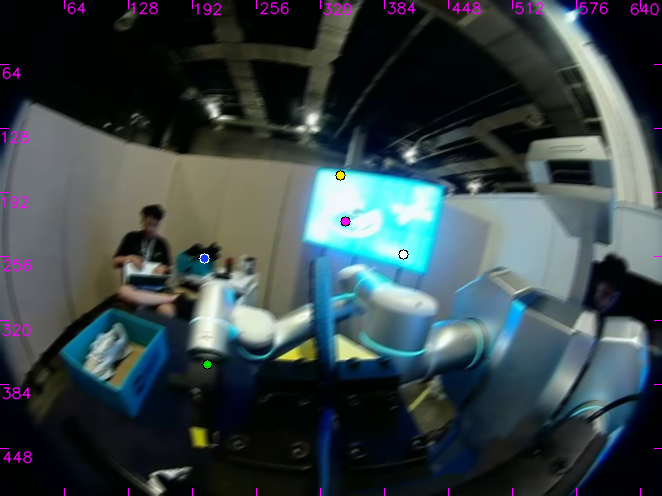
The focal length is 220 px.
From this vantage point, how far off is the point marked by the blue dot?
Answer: Approx. 1.72 m.
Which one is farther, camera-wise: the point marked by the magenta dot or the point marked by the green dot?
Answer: The point marked by the magenta dot.
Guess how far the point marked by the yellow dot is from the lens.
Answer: Approx. 1.69 m.
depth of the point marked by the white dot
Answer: Approx. 1.51 m.
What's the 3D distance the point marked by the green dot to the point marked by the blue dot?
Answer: Approx. 1.63 m.
